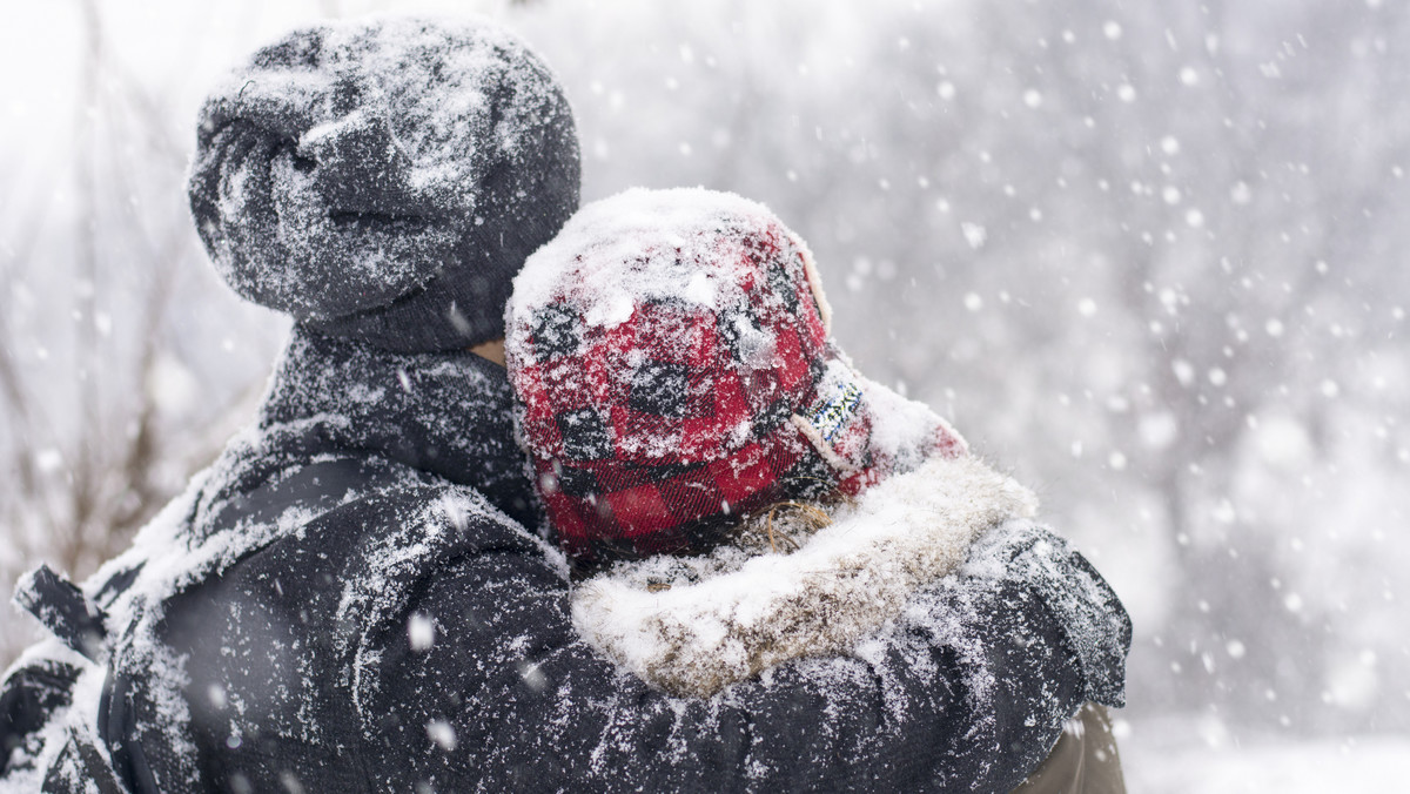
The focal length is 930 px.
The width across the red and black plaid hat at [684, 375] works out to 22 cm.
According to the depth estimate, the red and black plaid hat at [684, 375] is 50 cm from the camera.
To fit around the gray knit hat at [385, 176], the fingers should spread 23 cm.
